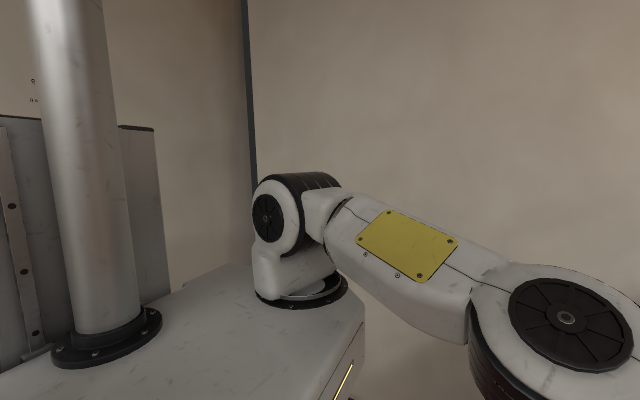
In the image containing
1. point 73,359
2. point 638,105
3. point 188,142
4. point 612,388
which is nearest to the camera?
point 612,388

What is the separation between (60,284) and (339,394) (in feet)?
0.968

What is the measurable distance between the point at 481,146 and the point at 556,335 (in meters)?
1.049

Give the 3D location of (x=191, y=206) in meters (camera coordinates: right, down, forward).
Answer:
(-0.630, 0.032, 1.323)

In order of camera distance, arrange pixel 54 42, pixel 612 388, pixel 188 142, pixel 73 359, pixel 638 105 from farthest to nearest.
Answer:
pixel 188 142 → pixel 638 105 → pixel 73 359 → pixel 54 42 → pixel 612 388

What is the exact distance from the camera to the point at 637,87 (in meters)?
0.828

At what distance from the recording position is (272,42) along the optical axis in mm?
1370

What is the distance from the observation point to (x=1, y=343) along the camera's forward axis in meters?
0.236

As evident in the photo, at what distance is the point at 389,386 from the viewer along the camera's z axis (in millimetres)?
1338

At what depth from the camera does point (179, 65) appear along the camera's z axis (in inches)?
48.71

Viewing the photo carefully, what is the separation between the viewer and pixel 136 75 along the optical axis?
107.4 cm

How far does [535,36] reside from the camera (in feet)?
3.009

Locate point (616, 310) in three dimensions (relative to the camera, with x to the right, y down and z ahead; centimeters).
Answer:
(15.7, 5.8, 14.3)

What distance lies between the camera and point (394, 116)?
3.791 ft

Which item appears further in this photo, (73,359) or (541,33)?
(541,33)

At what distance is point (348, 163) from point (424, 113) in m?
0.385

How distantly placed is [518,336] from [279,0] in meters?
1.604

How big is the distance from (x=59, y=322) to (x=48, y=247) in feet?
0.254

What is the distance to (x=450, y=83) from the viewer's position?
1.047 meters

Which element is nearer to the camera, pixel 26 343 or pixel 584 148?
pixel 26 343

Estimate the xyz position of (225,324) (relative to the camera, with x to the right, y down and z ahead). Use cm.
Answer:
(-10.2, 13.4, 29.1)

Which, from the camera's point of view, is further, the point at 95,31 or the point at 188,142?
the point at 188,142

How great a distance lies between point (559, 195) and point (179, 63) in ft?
5.343
